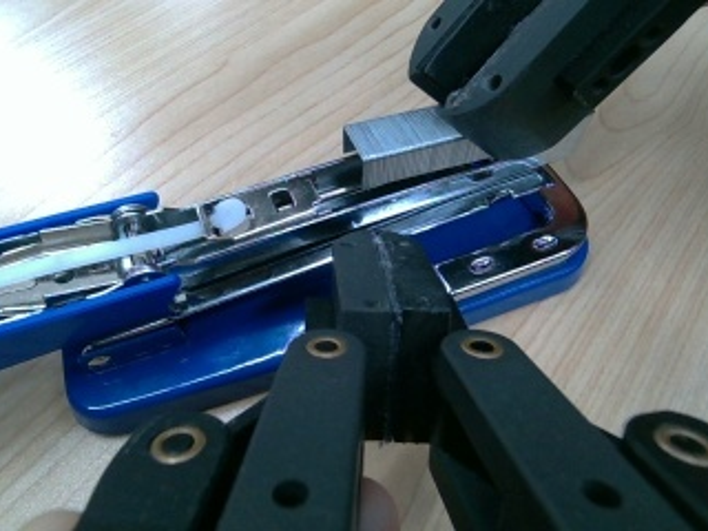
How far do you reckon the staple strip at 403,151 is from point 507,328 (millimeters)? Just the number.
54
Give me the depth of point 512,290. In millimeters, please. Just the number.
119
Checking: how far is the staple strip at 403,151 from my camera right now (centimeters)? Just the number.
10
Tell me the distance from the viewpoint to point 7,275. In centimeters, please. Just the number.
9
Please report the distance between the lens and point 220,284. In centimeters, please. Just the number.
10
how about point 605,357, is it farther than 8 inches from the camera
no
